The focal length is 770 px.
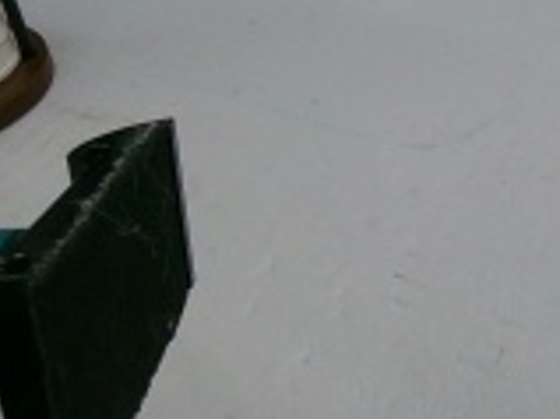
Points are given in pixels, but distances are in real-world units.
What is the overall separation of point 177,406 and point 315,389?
0.039 m

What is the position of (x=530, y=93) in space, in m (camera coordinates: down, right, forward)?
(-0.050, 0.108, 0.319)

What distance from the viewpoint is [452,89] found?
0.329 m

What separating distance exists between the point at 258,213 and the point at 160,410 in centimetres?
8.5

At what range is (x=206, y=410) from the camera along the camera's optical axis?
0.223 m

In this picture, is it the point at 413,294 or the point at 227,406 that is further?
the point at 413,294

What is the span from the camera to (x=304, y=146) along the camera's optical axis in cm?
31.2

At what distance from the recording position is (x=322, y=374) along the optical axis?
225 millimetres

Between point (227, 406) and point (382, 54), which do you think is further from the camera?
point (382, 54)

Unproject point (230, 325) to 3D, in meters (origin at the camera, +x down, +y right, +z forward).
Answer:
(0.036, -0.015, 0.246)

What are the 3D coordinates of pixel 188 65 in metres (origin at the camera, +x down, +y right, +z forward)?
(-0.069, -0.042, 0.374)

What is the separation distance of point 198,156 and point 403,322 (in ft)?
0.397

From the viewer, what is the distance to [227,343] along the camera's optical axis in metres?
0.240

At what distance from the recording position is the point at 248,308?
25.0cm

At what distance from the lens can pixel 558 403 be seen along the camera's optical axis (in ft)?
0.671

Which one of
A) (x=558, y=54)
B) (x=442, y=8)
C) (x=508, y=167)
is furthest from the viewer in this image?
(x=442, y=8)

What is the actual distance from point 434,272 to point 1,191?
17.4 centimetres

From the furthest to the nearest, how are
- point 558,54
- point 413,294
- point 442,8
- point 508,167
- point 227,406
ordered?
point 442,8
point 558,54
point 508,167
point 413,294
point 227,406

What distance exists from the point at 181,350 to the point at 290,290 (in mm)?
39

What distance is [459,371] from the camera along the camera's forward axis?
21.8cm

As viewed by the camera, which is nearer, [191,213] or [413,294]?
[413,294]

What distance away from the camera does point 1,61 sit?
14.16 inches

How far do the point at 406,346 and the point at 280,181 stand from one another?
0.310ft
